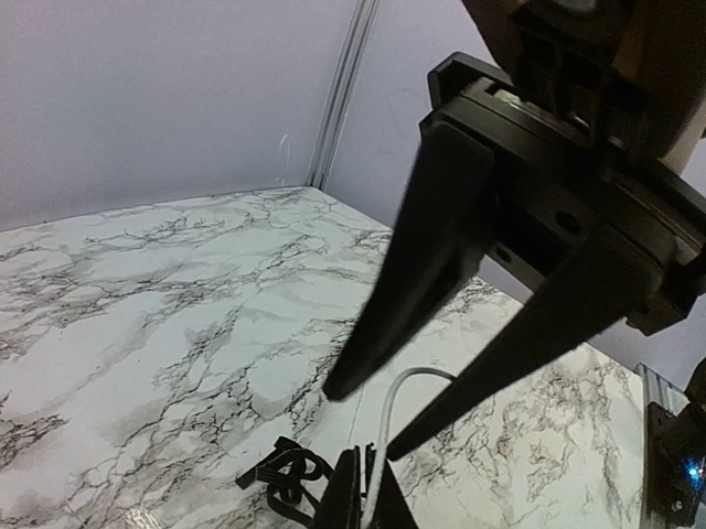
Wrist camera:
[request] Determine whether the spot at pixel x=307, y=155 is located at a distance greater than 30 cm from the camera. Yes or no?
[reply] Yes.
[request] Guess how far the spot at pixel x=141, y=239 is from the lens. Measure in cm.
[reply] 40.1 cm.
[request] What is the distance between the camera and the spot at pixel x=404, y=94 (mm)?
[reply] 642 mm.
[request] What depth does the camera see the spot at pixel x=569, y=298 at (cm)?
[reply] 7.1 cm.
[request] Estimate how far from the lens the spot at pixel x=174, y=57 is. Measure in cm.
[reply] 42.3 cm.
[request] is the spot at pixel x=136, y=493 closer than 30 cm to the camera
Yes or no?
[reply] Yes.
